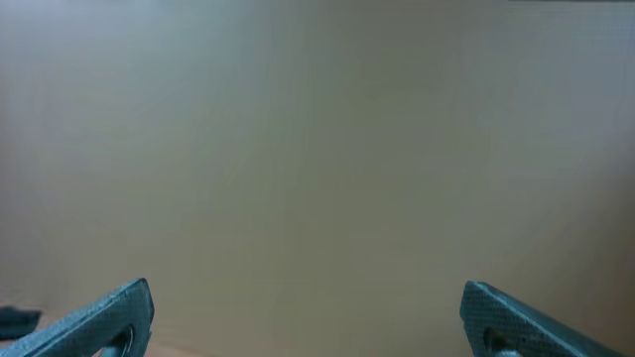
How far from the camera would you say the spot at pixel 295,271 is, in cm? The depth is 62.4 centimeters.
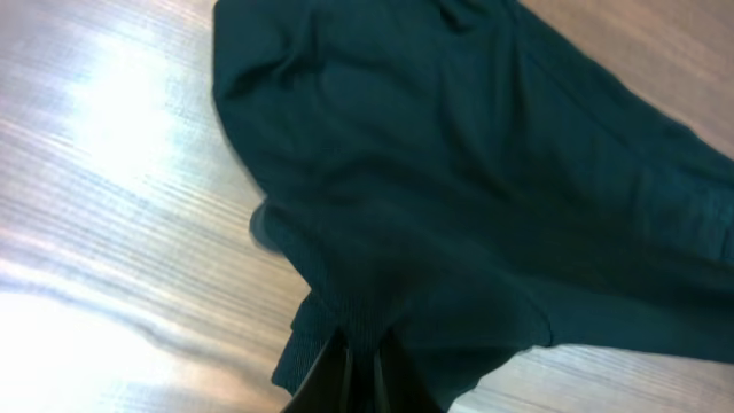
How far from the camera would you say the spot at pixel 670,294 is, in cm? The depth is 38.6 centimeters.
